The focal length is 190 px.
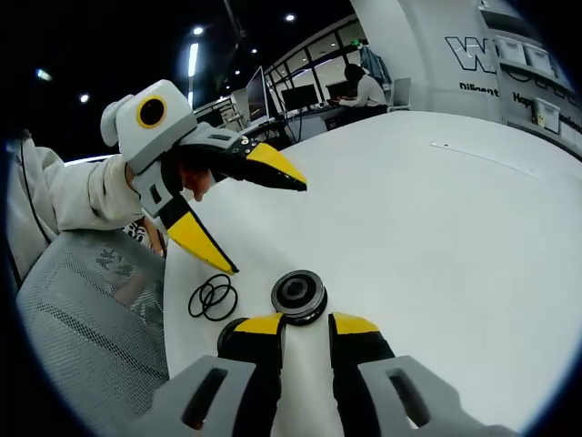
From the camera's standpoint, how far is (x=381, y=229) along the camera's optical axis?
0.187m

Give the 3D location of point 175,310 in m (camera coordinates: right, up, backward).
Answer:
(-0.147, -0.103, -0.176)

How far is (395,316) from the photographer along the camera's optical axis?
11.2cm

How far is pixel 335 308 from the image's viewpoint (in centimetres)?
13.6

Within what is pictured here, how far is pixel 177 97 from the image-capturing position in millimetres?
115

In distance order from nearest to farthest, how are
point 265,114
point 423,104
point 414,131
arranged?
point 414,131
point 265,114
point 423,104

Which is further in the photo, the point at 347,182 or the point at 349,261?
the point at 347,182

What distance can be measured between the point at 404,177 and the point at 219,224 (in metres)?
0.312

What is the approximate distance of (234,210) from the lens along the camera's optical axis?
0.343 meters

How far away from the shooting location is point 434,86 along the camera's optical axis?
1197 mm

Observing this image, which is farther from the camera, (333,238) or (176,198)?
(333,238)

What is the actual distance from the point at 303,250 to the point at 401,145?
358mm

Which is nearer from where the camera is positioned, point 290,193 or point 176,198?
point 176,198

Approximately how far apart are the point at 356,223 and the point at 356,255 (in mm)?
48

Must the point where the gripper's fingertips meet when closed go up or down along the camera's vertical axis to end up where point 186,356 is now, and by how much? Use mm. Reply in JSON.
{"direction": "down", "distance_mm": 60}

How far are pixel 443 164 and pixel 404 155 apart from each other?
0.088 m

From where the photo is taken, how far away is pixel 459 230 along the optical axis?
14.5cm

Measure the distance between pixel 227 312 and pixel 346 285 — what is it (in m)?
0.112

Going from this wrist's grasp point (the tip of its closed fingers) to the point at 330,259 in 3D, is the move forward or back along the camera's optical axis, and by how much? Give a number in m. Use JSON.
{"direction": "forward", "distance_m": 0.052}

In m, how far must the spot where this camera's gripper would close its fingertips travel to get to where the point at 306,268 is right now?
0.058

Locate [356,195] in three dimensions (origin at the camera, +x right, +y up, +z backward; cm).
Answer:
(7.9, 4.0, -25.6)

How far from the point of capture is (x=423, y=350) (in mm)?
84

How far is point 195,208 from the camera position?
444 millimetres

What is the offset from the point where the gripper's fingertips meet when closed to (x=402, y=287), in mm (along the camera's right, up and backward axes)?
(75, 13, -3)

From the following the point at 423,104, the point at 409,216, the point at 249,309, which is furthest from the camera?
the point at 423,104

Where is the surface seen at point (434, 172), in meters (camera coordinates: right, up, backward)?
(0.212, 0.081, -0.242)

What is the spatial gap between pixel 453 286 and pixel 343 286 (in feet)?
0.304
